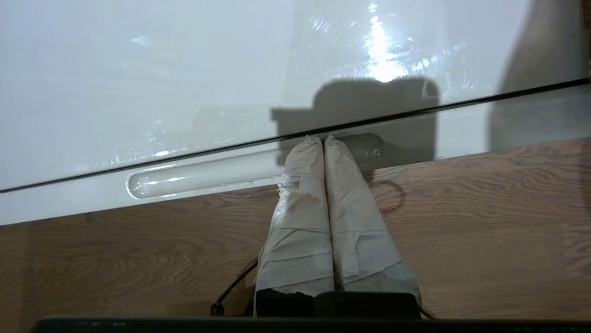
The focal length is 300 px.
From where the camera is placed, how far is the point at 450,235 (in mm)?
673

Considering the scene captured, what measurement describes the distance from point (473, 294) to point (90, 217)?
3.499 ft

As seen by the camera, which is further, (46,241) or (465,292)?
(46,241)

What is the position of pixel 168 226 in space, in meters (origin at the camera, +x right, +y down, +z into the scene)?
(-0.365, 0.165, 0.839)

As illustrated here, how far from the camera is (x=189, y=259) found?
84.5 centimetres

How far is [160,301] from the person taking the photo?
0.897 metres

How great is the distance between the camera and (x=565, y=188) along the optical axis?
60.2 cm

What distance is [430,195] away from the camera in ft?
2.186

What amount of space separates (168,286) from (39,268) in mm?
493

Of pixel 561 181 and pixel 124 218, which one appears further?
pixel 124 218

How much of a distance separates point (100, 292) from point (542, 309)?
121.0 cm

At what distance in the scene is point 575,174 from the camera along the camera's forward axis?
1.948 ft

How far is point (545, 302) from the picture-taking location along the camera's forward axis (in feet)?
2.135

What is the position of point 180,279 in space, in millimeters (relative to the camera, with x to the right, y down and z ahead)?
(-341, 325, 865)

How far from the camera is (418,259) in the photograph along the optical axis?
2.294 ft

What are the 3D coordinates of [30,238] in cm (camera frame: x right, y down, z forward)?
(-87.9, 23.1, 97.0)

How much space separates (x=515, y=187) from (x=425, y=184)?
178 mm

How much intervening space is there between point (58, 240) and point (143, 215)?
347 mm

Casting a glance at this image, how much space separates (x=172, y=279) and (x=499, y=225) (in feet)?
2.835

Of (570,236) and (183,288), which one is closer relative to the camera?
(570,236)

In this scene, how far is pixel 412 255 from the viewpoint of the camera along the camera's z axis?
2.299 ft
